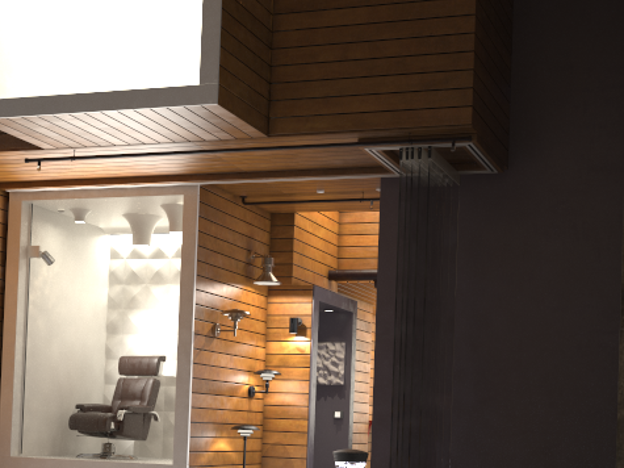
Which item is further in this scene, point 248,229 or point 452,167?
point 248,229

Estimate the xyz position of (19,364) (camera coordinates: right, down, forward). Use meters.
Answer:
(-2.82, 1.25, 11.16)

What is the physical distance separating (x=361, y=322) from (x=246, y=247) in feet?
12.5

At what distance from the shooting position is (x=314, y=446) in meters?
13.1

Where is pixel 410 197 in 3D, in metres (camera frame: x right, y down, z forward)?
(0.75, -0.27, 8.90)

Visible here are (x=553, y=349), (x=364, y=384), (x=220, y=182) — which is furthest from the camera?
(x=364, y=384)

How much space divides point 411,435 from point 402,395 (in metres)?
0.33

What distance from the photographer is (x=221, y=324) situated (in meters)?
11.1

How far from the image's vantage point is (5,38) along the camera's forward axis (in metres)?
9.17

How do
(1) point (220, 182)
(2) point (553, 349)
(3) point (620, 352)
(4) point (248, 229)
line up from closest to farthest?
(3) point (620, 352) < (2) point (553, 349) < (1) point (220, 182) < (4) point (248, 229)

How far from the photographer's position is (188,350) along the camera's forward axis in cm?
1048

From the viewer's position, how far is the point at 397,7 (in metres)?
8.95

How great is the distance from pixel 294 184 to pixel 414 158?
2.08 m

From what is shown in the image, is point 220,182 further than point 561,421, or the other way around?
point 220,182

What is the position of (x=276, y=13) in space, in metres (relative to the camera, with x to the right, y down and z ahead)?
(-0.27, -1.68, 9.30)

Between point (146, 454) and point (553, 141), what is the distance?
5.49 metres

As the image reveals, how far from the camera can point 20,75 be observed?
9.32m

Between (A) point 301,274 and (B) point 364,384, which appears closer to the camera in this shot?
(A) point 301,274

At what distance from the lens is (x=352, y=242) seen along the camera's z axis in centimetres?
1344

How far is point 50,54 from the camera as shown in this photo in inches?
383

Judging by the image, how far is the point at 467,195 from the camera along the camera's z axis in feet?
32.7

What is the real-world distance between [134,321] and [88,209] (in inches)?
59.6

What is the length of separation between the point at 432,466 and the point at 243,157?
118 inches
